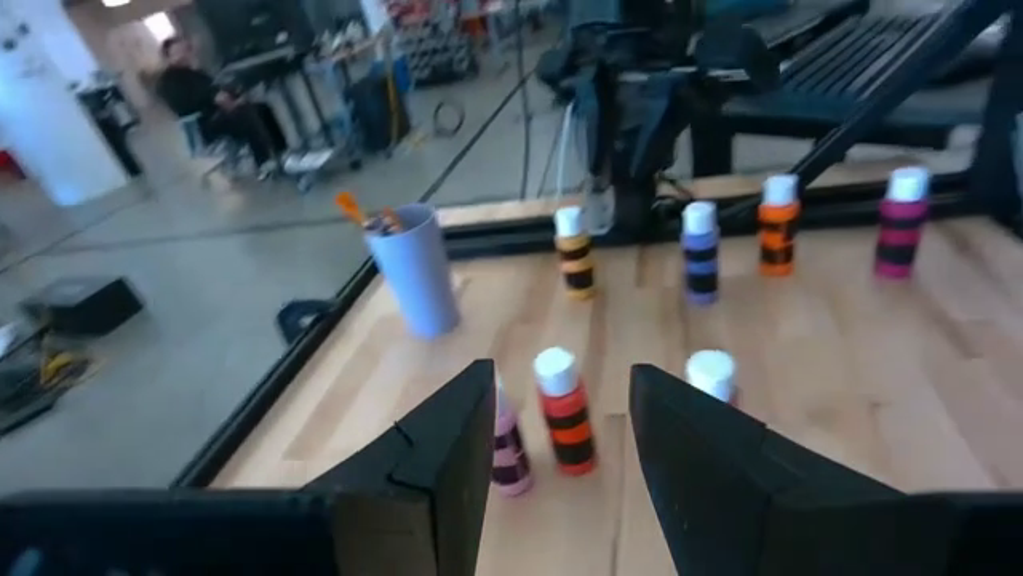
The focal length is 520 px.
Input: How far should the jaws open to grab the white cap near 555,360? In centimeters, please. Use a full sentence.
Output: The estimated width of the white cap near 555,360 is 2.5 cm.
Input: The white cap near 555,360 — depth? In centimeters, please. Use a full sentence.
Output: The camera is separated from the white cap near 555,360 by 34.4 cm.
